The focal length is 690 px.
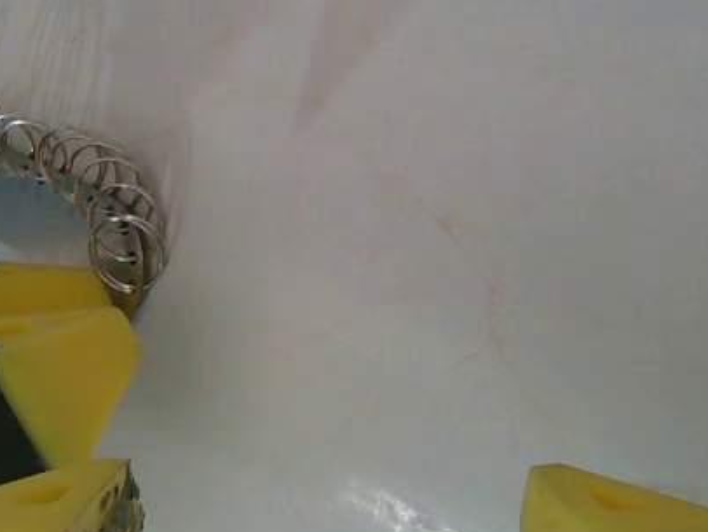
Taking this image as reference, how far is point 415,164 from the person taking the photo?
0.493 feet

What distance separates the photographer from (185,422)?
18.9 cm

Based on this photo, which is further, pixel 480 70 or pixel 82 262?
pixel 82 262

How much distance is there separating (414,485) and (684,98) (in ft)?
0.31

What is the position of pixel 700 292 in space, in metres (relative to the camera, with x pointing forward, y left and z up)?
(0.120, -0.059, -0.004)

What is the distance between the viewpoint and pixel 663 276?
123mm

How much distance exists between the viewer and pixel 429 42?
149 millimetres

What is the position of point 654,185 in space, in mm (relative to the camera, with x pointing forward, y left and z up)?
(124, -54, 14)

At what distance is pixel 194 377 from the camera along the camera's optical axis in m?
0.19

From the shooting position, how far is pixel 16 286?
18.7 centimetres

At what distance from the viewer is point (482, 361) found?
0.465 ft

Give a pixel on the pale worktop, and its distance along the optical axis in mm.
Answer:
(551,180), 134 mm

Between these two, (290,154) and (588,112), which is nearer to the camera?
(588,112)

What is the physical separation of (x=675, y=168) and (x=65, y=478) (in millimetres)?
109

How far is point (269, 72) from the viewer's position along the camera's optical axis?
0.17m

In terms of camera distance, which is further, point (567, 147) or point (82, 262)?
point (82, 262)

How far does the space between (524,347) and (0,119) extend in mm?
204
